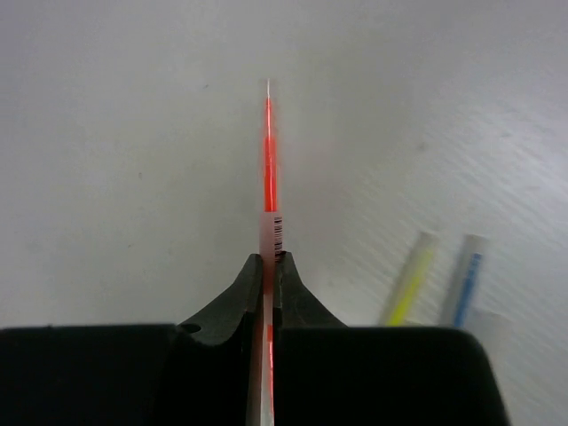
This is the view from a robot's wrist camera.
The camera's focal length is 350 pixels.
### The spot at pixel [297, 170] and the spot at pixel [104, 227]: which one is nearer to the camera? Answer in a sentence.
Of the two, the spot at pixel [297, 170] and the spot at pixel [104, 227], the one nearest the camera is the spot at pixel [297, 170].

### I need to know: is the spot at pixel [151, 315] nearer the camera than the spot at pixel [399, 260] is?
No.

### 40 cm — is the spot at pixel [260, 16] closer than that to the camera?
Yes.

### Has the spot at pixel [231, 253] got more than 36 cm of space between it and the camera?
No.

### how far away is the spot at pixel [135, 305] from the camera in this shot
Answer in a sentence.
Measured from the camera, the spot at pixel [135, 305] is 21.7 cm away.

### Judging from the image, how far is the spot at pixel [231, 253] from the spot at pixel [135, 305]? Answer in a sentence.
Measured in 3D, the distance from the spot at pixel [231, 253] to the spot at pixel [135, 305] is 7.5 cm.

